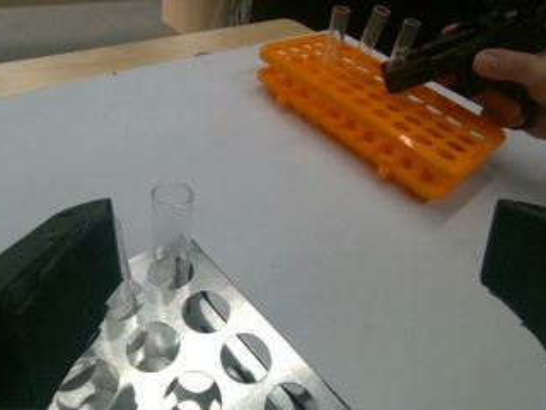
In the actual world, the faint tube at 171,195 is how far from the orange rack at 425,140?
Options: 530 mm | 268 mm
268 mm
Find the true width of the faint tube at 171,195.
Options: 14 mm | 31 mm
14 mm
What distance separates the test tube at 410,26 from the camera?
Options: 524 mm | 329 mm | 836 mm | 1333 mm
329 mm
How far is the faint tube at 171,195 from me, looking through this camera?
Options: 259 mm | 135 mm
135 mm
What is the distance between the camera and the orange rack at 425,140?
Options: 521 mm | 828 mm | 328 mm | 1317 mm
328 mm
